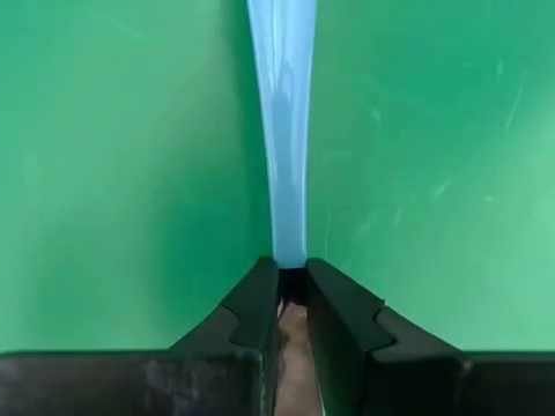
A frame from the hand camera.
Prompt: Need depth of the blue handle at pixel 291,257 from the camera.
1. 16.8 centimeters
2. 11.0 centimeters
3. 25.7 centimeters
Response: 2

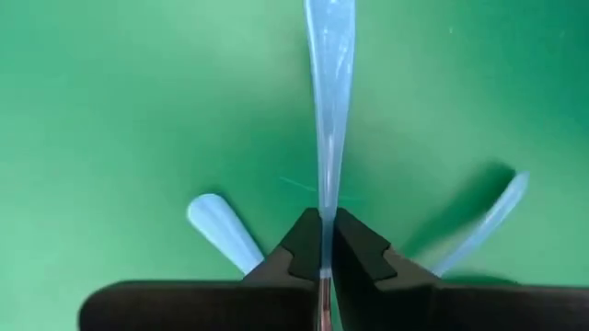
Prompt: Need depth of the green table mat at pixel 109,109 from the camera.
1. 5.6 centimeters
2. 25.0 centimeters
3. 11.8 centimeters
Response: 3

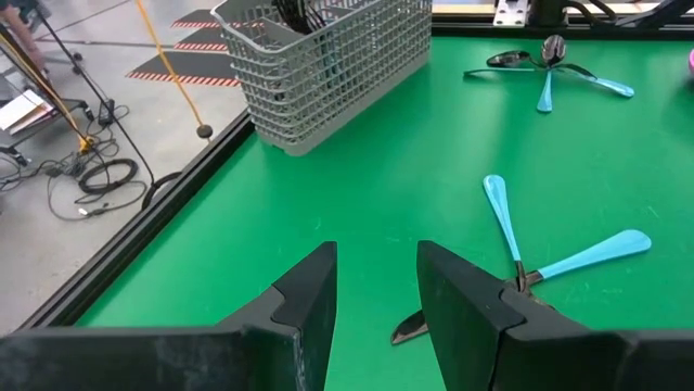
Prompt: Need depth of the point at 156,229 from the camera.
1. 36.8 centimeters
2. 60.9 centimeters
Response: 1

